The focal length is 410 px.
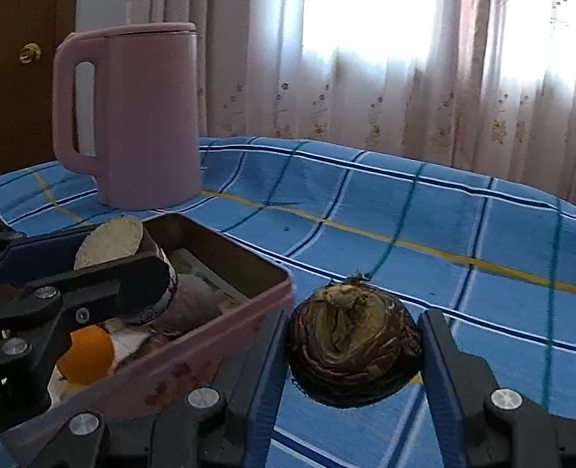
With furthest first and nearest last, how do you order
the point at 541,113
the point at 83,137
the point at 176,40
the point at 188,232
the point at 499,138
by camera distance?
the point at 541,113
the point at 499,138
the point at 83,137
the point at 176,40
the point at 188,232

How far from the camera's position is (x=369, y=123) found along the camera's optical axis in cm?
126.3

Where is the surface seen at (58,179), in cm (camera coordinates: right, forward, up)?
(-31.3, 48.7, 6.9)

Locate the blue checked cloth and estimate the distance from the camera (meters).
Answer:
(513, 289), 0.305 meters

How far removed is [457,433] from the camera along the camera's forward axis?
0.229 feet

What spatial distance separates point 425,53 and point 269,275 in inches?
50.30

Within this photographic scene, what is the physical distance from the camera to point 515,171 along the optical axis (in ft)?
5.453

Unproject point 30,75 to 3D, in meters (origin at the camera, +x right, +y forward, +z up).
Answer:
(-0.717, 0.888, 0.406)

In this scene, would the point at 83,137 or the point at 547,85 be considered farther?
the point at 547,85

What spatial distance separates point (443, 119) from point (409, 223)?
3.576 feet

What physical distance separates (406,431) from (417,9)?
1.351 m

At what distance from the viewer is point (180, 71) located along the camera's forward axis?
1.401 feet

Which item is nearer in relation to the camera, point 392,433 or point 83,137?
point 392,433

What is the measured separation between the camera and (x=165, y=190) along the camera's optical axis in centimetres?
46.8

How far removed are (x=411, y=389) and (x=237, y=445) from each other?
6.94 inches

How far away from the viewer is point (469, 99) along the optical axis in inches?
53.72

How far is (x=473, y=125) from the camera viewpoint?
4.613ft

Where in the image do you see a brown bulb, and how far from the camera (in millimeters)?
(355, 345), 102 millimeters

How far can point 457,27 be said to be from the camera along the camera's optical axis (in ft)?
3.834
